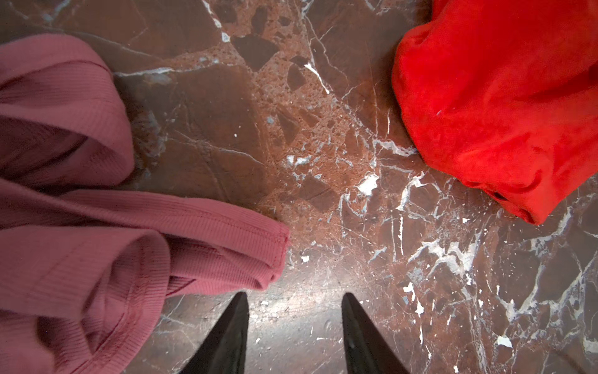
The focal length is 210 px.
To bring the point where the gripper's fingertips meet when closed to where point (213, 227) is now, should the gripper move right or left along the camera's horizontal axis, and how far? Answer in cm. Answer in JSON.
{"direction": "left", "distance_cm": 4.8}

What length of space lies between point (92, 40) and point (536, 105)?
28.1 cm

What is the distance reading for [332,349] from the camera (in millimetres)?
173

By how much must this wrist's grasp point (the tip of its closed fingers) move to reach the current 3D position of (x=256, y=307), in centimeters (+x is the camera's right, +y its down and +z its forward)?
(-3.0, 3.3, 6.0)

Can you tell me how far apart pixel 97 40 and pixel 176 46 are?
0.136 ft

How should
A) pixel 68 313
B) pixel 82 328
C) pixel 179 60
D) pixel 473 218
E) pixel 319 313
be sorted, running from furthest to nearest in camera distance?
pixel 473 218 → pixel 319 313 → pixel 179 60 → pixel 82 328 → pixel 68 313

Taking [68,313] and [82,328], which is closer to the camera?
[68,313]

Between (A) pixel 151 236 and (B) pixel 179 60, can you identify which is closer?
(A) pixel 151 236

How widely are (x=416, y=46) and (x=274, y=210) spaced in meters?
0.149

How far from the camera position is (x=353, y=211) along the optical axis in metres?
0.175

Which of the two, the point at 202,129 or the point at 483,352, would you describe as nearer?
the point at 202,129

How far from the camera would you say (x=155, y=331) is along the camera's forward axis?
137 mm

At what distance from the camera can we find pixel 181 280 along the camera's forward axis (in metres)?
0.128

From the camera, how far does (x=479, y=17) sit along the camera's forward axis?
5.41 inches

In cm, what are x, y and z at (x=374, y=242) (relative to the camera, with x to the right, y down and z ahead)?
(6.7, 4.6, 18.2)

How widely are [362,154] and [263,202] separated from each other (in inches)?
3.53

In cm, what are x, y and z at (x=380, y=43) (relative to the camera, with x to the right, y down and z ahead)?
(7.1, -11.4, 17.9)

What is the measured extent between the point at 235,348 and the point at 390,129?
18.1 centimetres

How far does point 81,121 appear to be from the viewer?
95 millimetres

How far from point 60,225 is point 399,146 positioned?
22.9cm

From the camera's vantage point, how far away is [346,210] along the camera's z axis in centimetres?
17.3

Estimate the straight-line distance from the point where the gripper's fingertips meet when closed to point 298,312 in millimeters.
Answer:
81

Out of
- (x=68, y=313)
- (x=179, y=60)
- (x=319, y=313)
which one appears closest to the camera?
(x=68, y=313)

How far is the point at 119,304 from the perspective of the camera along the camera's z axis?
11.6 centimetres

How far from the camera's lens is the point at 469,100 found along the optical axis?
0.141m

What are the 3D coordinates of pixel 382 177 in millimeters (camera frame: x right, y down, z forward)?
(74, -7, 183)

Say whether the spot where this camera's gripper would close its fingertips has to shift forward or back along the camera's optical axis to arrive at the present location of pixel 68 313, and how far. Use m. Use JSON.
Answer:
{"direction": "back", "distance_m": 0.018}
